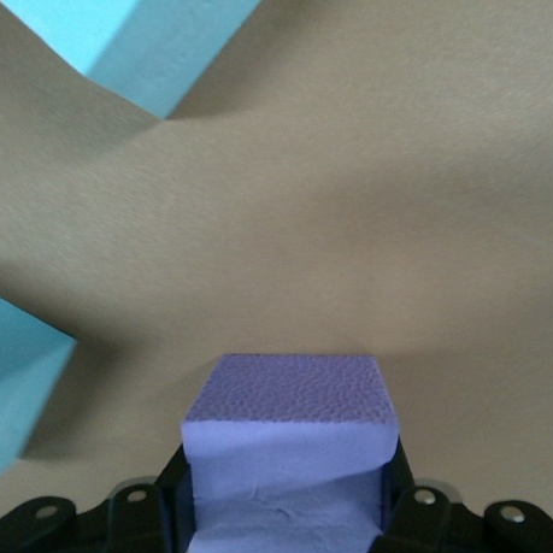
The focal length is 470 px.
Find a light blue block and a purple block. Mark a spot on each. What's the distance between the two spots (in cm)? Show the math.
Light blue block: pixel (145, 48), depth: about 12.5 cm
Purple block: pixel (289, 436), depth: about 12.9 cm
Gap across the image: about 11.3 cm
Depth gap = 12.9 - 12.5 = 0.4 cm
Distance = sqrt(gap across the image^2 + depth gap^2) = sqrt(11.3^2 + 0.4^2) = 11.3 cm
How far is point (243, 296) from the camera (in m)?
0.179
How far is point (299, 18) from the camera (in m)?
0.161
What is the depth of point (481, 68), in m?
0.165
